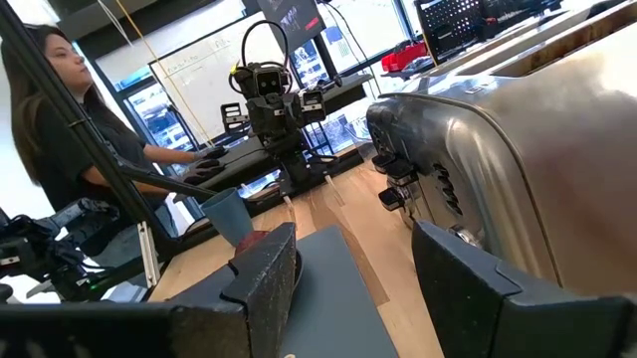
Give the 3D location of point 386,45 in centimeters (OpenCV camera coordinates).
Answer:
(62.9, -135.7, 323.5)

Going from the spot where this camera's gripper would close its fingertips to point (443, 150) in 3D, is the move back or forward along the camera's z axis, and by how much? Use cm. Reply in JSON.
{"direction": "forward", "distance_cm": 9.8}

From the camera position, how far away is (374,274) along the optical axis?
1.268 feet

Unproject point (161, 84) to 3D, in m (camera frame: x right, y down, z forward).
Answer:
(-1.405, -0.833, 2.777)

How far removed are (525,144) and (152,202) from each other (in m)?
0.791

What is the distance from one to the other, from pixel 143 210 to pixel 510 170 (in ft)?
2.440

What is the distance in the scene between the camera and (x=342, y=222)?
1.779 feet

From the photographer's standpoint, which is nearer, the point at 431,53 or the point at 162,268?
the point at 162,268

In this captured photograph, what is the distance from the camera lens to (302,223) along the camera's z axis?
61.1 centimetres

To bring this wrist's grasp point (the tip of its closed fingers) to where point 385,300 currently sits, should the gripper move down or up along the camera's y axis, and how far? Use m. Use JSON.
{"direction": "down", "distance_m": 0.109}

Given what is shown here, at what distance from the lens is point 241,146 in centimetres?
132.3

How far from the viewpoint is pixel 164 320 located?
0.115ft

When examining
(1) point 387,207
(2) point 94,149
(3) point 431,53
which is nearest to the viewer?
(1) point 387,207

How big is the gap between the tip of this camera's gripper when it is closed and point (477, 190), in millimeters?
118

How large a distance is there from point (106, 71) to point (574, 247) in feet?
12.293

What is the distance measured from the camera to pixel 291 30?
119.1 cm

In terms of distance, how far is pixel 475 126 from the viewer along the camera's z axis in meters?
0.187

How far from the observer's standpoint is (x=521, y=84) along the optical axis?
0.614 feet

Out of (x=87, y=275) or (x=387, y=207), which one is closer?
(x=387, y=207)

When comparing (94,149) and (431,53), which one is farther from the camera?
(431,53)

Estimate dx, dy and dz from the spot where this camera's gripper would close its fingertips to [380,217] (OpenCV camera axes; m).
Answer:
(0.077, 0.039, 0.392)

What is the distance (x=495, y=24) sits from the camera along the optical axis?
2310mm

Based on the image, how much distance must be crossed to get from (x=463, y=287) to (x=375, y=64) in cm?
323.5

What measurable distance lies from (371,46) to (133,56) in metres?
2.279

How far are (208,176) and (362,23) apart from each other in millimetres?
2680

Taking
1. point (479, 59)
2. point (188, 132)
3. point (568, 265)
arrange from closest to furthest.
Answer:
point (568, 265)
point (479, 59)
point (188, 132)

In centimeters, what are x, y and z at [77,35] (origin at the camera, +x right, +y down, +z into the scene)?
(-221.0, -129.7, 285.8)
